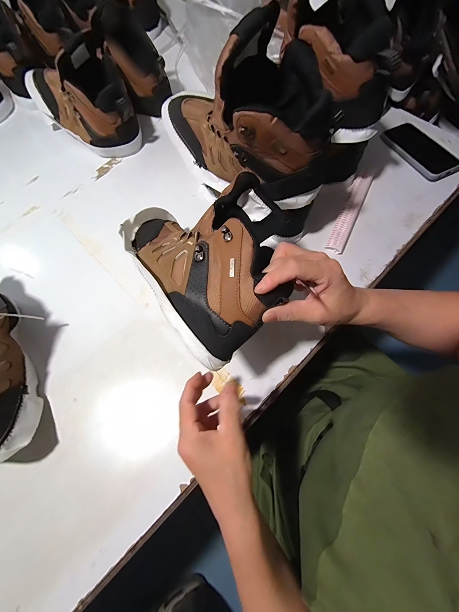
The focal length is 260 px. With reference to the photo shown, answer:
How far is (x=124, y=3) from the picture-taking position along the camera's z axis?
1.495 ft

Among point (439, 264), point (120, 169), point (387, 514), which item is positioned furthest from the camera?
point (439, 264)

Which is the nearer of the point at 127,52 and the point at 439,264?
the point at 127,52

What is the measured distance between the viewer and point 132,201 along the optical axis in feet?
1.80

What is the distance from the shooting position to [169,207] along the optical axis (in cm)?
53.8

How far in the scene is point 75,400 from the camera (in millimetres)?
387

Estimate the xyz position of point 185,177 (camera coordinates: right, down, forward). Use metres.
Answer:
(-0.093, -0.269, 0.545)

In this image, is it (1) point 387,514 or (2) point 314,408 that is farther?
(2) point 314,408

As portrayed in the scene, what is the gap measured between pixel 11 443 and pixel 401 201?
72.9 centimetres

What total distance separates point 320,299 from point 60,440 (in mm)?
401

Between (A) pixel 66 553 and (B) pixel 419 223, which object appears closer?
(A) pixel 66 553

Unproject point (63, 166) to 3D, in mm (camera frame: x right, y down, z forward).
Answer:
(-364, -307, 571)

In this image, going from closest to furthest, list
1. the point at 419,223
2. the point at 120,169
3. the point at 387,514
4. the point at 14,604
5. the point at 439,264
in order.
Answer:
the point at 387,514 → the point at 14,604 → the point at 419,223 → the point at 120,169 → the point at 439,264

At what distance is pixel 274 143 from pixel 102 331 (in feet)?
1.22

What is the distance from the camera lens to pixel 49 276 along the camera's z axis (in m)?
0.47

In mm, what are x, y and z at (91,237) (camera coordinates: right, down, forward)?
(-269, -134, 506)

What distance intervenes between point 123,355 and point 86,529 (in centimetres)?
22.6

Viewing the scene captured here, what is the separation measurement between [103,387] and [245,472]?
266 mm

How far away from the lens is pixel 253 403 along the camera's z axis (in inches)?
14.85

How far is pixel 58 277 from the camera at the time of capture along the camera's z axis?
47.0 cm

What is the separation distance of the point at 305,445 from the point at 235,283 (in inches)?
12.20

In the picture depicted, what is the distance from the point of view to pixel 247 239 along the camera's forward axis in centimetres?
26.1

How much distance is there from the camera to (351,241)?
1.553 ft
